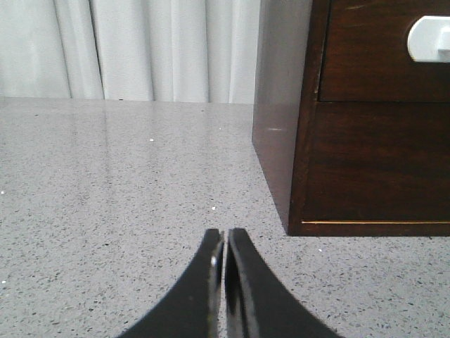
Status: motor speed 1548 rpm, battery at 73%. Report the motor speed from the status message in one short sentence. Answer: The motor speed is 1548 rpm.
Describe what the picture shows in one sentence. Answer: A dark brown wooden unit with a pale rounded shape on its front stands on a speckled grey surface, with white vertical folds or panels behind it and dark gripper tips at the bottom edge.
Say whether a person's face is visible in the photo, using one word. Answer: No
which way to nudge the arm for the pale rounded cutout at pixel (x=429, y=39), left or right
Tell me briefly. Answer: Right.
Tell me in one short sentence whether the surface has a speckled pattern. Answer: Yes, the surface is speckled.
